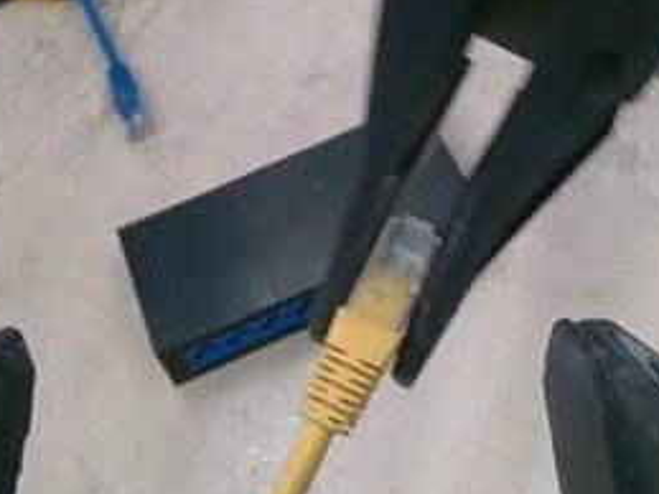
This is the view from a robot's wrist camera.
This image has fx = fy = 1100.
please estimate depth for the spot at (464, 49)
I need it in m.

0.196 metres.

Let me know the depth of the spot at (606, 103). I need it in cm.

18.7 centimetres.

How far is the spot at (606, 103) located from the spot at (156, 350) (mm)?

274 millimetres.

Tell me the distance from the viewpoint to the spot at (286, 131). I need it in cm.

50.5 centimetres.

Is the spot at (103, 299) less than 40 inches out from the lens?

Yes.

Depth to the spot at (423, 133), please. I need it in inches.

8.1 inches.

